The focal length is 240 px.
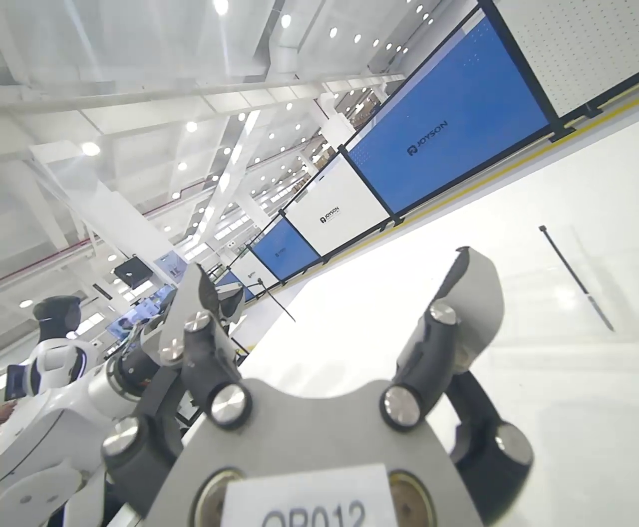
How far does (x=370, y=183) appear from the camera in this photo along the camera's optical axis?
249.0 centimetres

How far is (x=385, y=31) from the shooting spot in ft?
18.87

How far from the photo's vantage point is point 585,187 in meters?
0.28

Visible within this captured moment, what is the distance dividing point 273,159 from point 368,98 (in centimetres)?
315.1

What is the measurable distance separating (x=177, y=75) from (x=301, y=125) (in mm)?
3225

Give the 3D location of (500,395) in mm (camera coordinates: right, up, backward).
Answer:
(138, -114, -175)

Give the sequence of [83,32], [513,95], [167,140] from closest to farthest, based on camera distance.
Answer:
[513,95] → [83,32] → [167,140]

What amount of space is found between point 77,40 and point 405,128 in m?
4.53

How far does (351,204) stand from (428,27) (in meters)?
5.98

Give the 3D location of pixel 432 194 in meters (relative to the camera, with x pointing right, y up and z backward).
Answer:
(1.089, 0.565, -2.248)

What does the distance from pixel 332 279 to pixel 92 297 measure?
639.0 centimetres

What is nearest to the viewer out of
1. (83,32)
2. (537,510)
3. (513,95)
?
(537,510)

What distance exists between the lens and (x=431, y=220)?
2.03 m

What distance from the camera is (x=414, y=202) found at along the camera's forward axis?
237.2 centimetres

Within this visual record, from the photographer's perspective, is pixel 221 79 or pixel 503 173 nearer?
pixel 503 173

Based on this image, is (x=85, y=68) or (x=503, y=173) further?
(x=85, y=68)

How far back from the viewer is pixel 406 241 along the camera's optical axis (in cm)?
53.4

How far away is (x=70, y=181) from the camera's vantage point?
3.43 meters

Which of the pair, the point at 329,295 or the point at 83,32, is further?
the point at 83,32

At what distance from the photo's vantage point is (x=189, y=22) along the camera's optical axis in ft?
12.01

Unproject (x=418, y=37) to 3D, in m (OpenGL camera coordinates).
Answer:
(2.357, 5.360, -5.628)

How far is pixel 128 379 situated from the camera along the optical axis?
25.4cm

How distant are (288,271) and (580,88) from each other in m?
3.68
